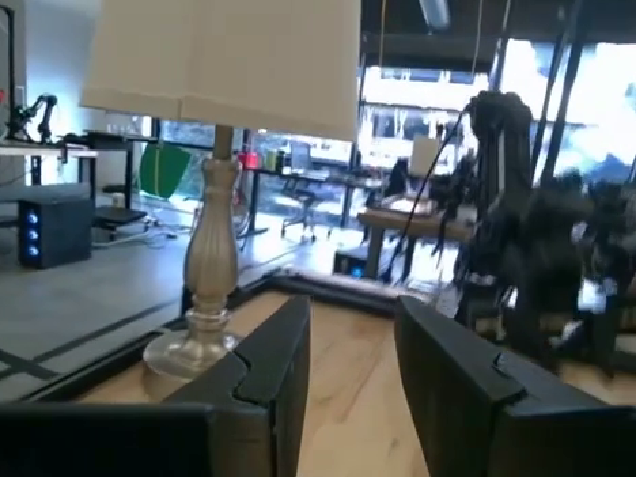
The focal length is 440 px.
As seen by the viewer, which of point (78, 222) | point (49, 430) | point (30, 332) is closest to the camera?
point (49, 430)

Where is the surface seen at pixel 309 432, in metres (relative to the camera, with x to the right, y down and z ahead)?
(-0.008, 0.187, 0.422)

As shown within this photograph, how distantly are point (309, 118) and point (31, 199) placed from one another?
3.711 metres

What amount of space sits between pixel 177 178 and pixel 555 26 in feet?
13.390

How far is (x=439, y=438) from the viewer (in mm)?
80

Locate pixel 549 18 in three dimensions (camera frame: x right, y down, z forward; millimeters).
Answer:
(2058, -1955, 3895)

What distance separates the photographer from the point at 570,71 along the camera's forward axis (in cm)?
367.5

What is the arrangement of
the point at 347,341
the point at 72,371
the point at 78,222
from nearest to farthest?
1. the point at 72,371
2. the point at 347,341
3. the point at 78,222

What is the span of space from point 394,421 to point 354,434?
0.053 meters

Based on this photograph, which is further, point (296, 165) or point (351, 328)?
point (296, 165)

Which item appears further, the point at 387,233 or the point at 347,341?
the point at 387,233

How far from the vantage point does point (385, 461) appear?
15.58 inches

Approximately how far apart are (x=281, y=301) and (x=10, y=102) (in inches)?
170.76

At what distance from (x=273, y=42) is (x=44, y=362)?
2.307m

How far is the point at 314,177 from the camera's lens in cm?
456.9

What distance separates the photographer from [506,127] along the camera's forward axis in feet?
2.180

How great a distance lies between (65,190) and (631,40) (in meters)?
4.786

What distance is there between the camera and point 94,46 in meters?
0.323

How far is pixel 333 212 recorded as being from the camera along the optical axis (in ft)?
15.950

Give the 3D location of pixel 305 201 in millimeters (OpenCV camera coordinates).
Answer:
(-146, -416, 5014)

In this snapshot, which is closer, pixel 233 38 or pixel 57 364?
pixel 233 38

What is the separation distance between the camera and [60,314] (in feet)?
8.619

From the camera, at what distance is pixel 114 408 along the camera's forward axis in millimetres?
35
